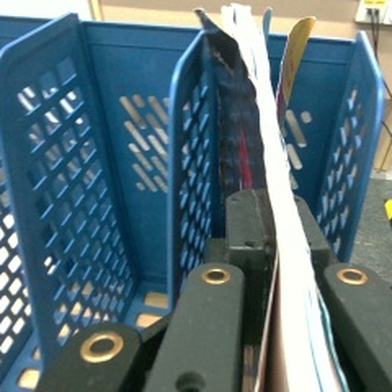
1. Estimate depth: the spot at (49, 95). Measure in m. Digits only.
0.205
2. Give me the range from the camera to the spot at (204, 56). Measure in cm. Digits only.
18.8
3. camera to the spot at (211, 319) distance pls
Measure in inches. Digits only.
2.3
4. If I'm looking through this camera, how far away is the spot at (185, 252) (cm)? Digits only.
20.0
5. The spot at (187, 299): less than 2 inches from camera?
no
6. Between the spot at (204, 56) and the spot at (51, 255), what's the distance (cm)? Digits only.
15.4
